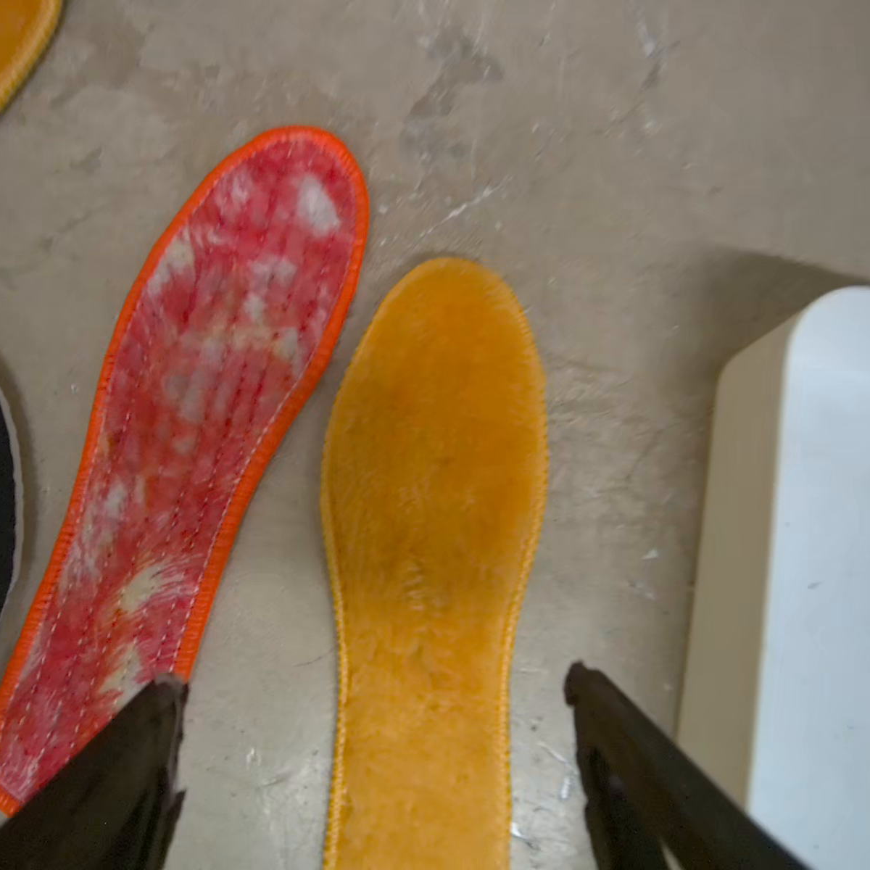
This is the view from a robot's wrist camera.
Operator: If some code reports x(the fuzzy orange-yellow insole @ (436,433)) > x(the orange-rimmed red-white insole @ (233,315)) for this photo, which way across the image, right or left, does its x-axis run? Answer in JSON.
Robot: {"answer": "right"}
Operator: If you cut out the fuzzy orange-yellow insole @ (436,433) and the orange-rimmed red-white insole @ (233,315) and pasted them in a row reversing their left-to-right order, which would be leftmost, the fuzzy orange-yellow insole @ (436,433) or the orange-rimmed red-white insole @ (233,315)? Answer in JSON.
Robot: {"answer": "the fuzzy orange-yellow insole"}
